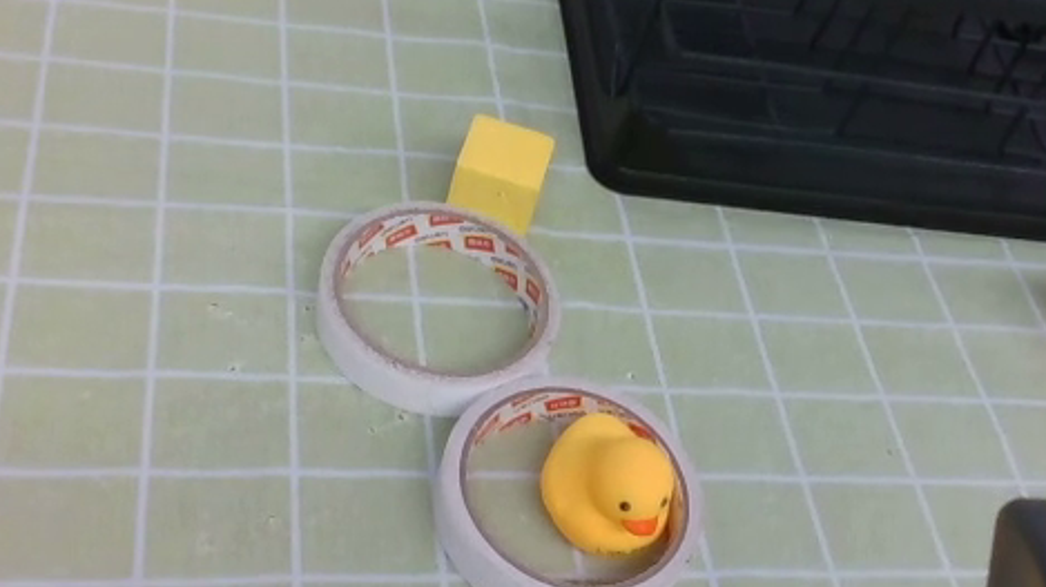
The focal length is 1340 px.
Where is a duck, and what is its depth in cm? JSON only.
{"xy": [607, 478], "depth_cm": 45.3}
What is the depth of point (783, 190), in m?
0.615
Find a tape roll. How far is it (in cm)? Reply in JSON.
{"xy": [398, 382], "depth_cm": 48.5}
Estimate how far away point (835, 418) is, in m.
0.547
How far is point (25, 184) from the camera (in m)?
0.519
